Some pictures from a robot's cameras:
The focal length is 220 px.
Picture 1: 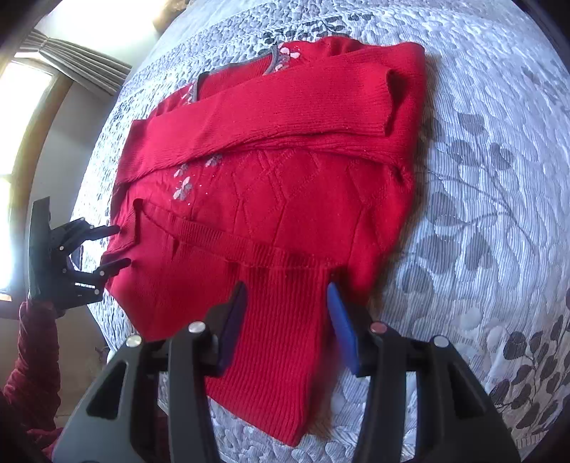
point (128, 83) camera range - 55.1 cm
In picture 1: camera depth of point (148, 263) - 23.5 cm
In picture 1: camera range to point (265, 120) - 18.9 cm
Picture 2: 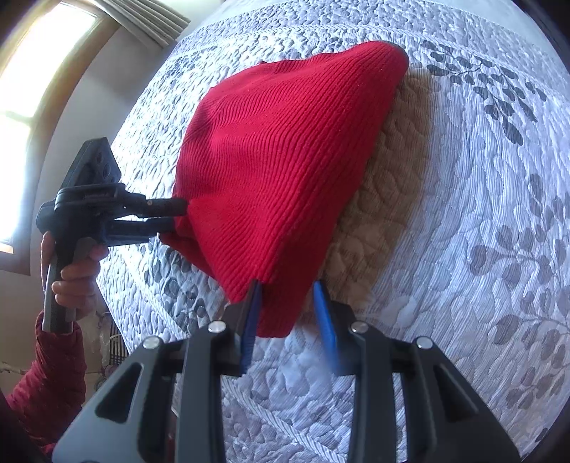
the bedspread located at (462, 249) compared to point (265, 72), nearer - the bedspread located at (462, 249)
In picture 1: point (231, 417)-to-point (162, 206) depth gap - 8.6 cm
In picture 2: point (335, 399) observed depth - 14.2 cm
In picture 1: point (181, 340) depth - 6.7 cm
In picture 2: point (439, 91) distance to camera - 15.0 cm
